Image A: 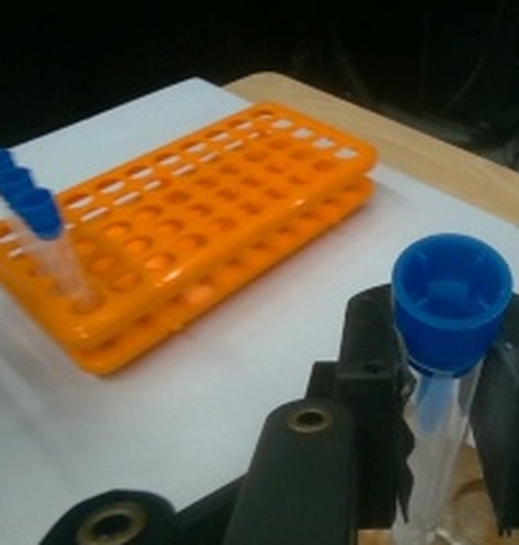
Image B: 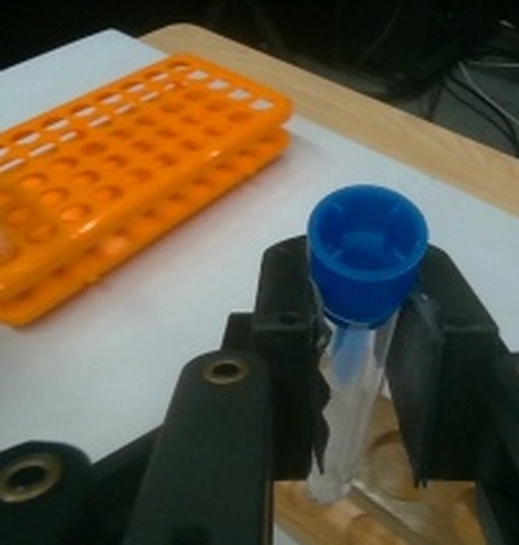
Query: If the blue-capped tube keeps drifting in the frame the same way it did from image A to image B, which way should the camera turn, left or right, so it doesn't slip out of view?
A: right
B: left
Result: B
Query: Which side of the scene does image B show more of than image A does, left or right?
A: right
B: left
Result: A
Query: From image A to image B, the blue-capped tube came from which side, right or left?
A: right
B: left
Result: A
